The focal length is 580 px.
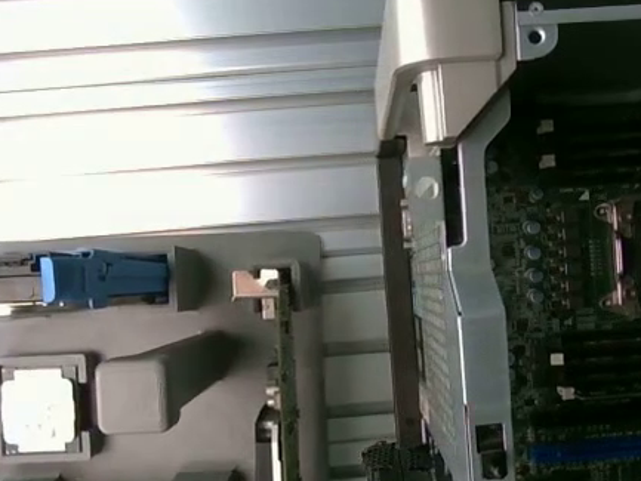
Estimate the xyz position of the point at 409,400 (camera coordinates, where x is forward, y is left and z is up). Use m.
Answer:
(0.348, -0.054, -0.098)

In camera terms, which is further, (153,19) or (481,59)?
(153,19)

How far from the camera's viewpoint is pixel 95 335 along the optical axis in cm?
37.3

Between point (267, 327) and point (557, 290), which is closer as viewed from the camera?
point (557, 290)

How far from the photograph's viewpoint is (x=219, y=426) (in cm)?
36.6

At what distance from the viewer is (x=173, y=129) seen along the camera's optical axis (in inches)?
15.19

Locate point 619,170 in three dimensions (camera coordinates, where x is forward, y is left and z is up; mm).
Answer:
(345, -182, 43)

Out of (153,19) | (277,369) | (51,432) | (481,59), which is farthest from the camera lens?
(153,19)

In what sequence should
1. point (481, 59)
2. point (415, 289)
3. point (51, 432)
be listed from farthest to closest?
1. point (51, 432)
2. point (415, 289)
3. point (481, 59)

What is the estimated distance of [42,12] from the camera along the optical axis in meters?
0.396

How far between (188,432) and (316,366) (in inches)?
3.57

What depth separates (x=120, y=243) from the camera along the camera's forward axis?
377 mm

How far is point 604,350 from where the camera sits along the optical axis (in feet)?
1.103

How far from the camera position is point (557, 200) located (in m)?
0.347

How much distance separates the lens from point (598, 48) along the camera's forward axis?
239 mm

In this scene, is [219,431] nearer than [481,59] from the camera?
No

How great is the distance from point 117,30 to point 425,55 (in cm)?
25.5

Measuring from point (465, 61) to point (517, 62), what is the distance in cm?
1.9

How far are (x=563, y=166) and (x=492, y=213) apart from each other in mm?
51

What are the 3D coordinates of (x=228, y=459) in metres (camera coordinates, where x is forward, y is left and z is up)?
(0.364, 0.058, -0.139)

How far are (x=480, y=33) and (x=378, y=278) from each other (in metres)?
0.192

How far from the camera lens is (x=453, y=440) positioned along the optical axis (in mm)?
226

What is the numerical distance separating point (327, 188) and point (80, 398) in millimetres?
201
